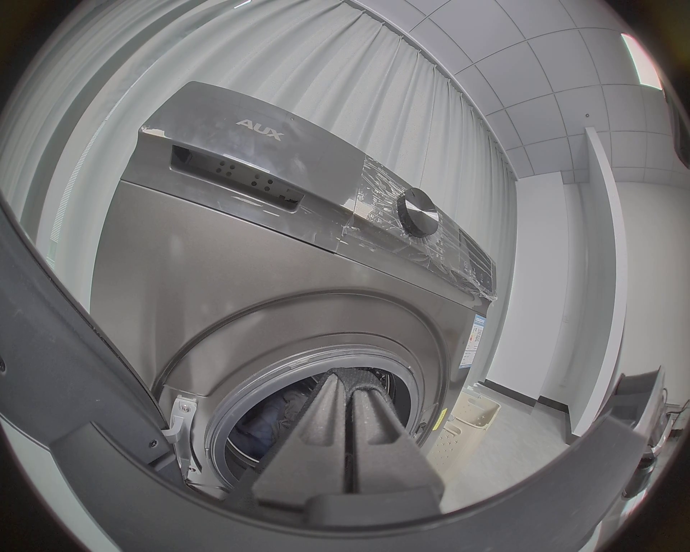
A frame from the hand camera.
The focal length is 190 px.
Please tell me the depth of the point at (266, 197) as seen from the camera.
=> Maybe 0.142 m.
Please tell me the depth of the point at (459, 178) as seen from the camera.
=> Maybe 1.171 m.
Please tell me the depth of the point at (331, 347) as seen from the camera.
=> Maybe 0.191 m.
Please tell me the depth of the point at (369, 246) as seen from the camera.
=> Maybe 0.188 m.
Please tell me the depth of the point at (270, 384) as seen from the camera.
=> Maybe 0.158 m.
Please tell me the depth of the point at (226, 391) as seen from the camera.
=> Maybe 0.143 m.
